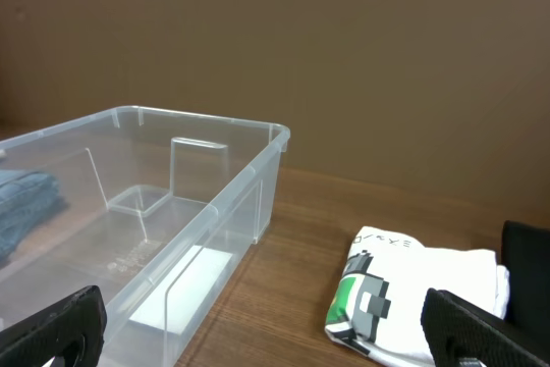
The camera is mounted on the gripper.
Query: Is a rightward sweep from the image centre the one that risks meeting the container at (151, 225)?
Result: no
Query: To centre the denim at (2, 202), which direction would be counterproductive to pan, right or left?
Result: right
